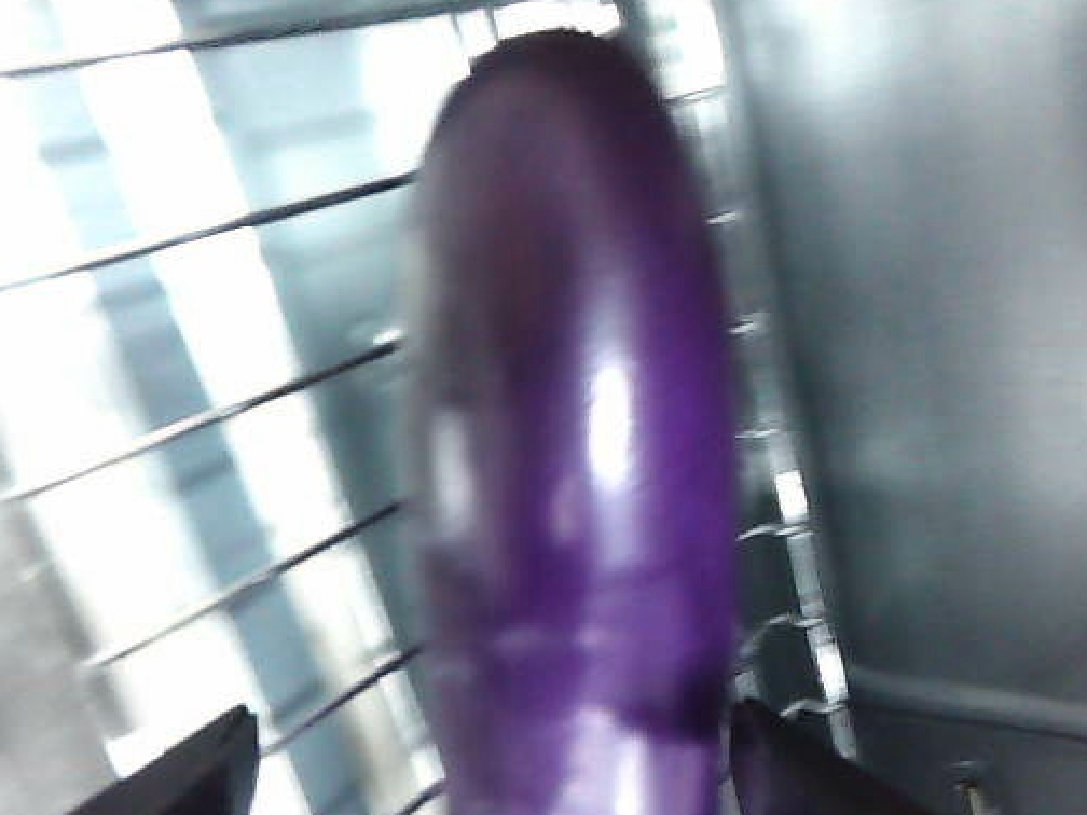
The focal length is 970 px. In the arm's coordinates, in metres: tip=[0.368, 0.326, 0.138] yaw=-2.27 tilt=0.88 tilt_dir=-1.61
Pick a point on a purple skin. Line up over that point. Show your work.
Purple skin: pixel (572, 570)
Where the gripper would land: (501, 732)
Error right in the picture ≈ -0.006 m, ignoring height (the point only appears right of the landing spot because of the viewpoint)
Error up in the picture ≈ 0.020 m
Picture right, in the arm's axes = (cos(yaw), sin(yaw)) = (cos(-2.27), sin(-2.27)) = (-0.644, -0.765)
Picture up, in the arm's axes = (-sin(yaw), cos(yaw)) = (0.765, -0.644)
Move = error right × picture right + error up × picture up = -0.006 × (-0.644, -0.765) + 0.020 × (0.765, -0.644) = (0.019, -0.008) m
Target = tip + move = (0.368, 0.326) + (0.019, -0.008) = (0.387, 0.318) m
Distance to move = √(0.019² + (-0.008)²) = 0.021 m
Lined up before moving (within 0.02 m)? 0.021 ≥ 0.02, so no
